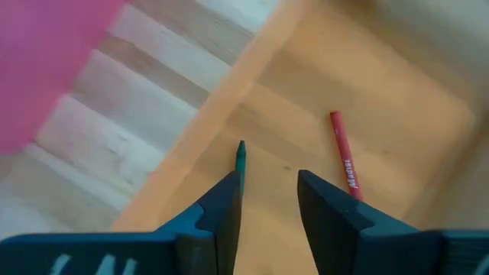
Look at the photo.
In a mirrored copy of the camera image, which side of the green crayon at <242, 156> would the red crayon at <344, 156> appear on: left or right? -> Left
Which way should the camera pan to push the red crayon at <344, 156> out of the frame as quickly as possible: right or left? -> Left
